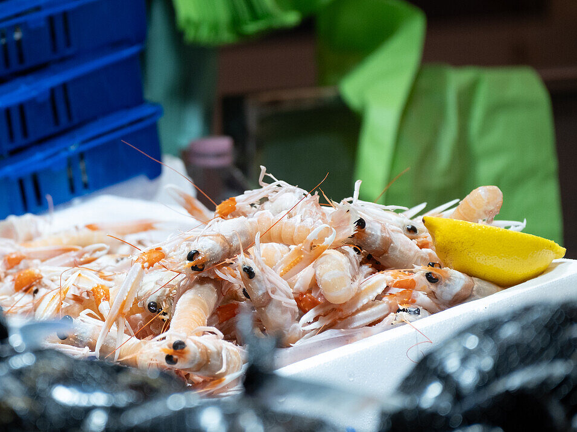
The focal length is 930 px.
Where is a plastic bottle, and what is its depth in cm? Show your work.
Location: (214, 169)
Edge pixels: (200, 139), (227, 198)
Size in the image = √((227 − 200)² + (198 − 139)²) = 65 px
Physical size ≈ 7.2 cm
Distance from the camera = focal length × physical size / size in the image = 930 × 7.2 / 65 = 103.0 cm
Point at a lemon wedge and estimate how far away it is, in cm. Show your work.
Location: (491, 251)
Edge pixels: (431, 238), (561, 258)
Size in the image = √((561 − 431)² + (258 − 238)²) = 132 px
Physical size ≈ 7.8 cm
Distance from the camera = focal length × physical size / size in the image = 930 × 7.8 / 132 = 55.0 cm
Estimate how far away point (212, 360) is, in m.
0.504
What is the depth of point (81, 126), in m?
0.876
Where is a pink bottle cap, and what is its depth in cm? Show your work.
Location: (211, 151)
Edge pixels: (186, 154), (233, 149)
Size in the image = √((233 − 186)² + (154 − 149)²) = 47 px
Physical size ≈ 5.2 cm
Distance from the camera = focal length × physical size / size in the image = 930 × 5.2 / 47 = 102.9 cm
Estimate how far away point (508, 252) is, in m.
0.551
